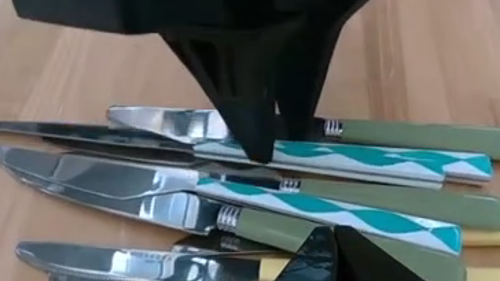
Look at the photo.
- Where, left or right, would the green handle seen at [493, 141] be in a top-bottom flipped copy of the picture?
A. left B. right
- B
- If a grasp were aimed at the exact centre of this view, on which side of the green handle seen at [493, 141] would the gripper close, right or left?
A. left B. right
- A
